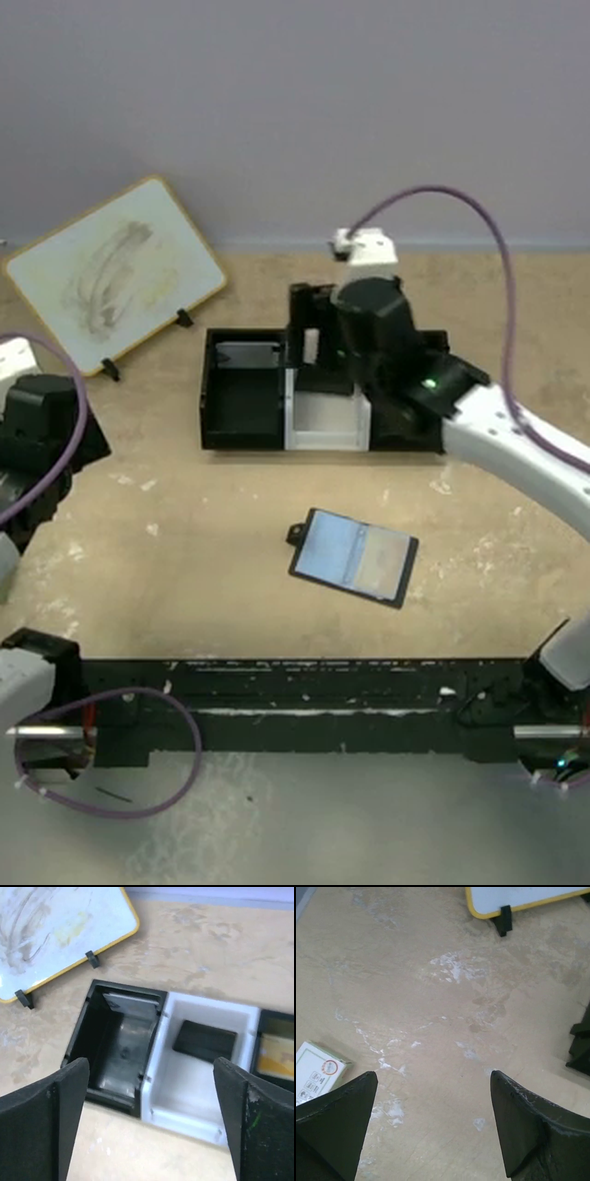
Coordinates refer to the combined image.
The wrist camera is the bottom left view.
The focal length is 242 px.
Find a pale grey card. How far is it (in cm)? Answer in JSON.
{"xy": [130, 1003], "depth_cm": 37.5}
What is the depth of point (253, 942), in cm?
41.3
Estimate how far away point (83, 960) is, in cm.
43.9
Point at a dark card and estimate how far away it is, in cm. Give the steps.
Pixel: (204, 1040)
Edges: (177, 1036), (232, 1050)
Size in pixels = sqrt((232 - 177)**2 + (1050 - 1036)**2) = 57 px
Actual size ~ 8.6 cm
Depth = focal length * actual size / size in pixels = 242 * 8.6 / 57 = 36.5 cm
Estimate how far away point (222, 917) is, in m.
0.44
